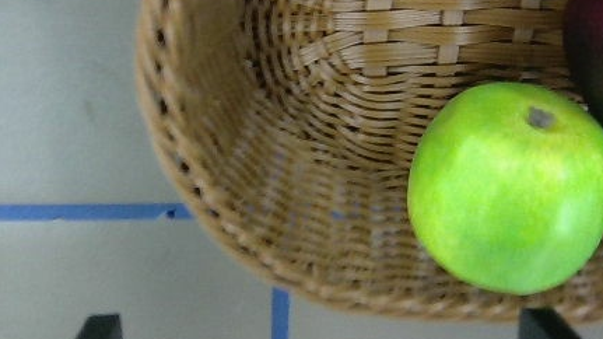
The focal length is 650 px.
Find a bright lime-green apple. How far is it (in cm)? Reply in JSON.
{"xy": [512, 178], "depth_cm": 24.3}
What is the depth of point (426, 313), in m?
0.281
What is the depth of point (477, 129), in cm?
25.3
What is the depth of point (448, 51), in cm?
28.4
